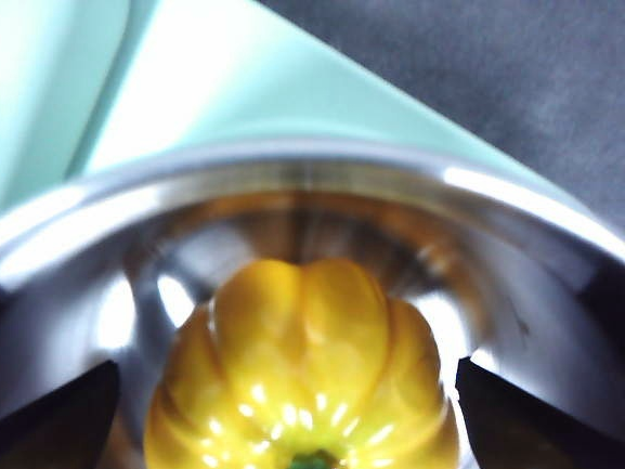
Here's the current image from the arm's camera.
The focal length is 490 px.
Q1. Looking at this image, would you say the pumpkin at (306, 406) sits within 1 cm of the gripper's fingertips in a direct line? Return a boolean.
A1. False

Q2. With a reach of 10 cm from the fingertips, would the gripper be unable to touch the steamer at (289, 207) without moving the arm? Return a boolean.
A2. False

